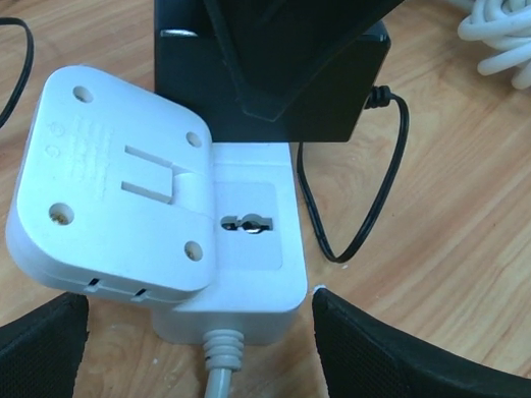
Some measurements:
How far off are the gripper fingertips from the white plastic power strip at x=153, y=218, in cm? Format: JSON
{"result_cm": 4.2}
